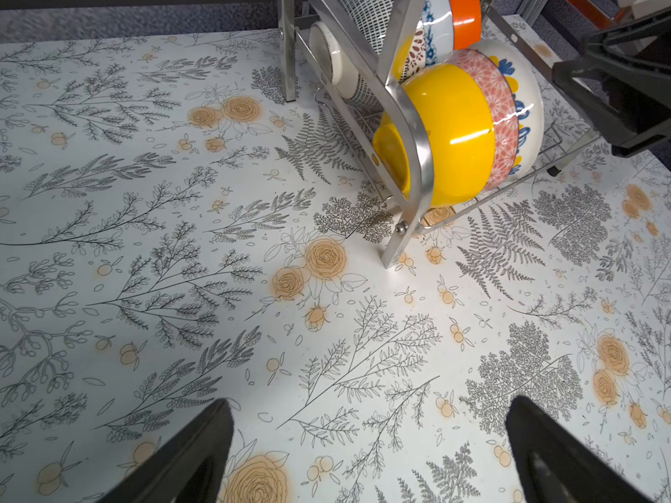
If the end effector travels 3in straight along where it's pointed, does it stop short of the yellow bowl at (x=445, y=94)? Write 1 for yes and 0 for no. 1
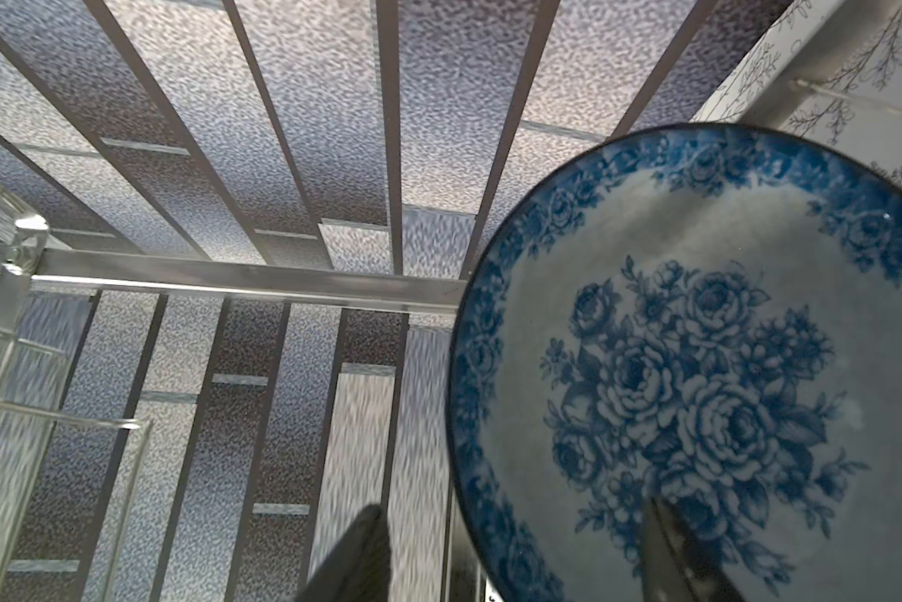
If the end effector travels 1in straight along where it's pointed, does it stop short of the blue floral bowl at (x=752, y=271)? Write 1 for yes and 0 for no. 1
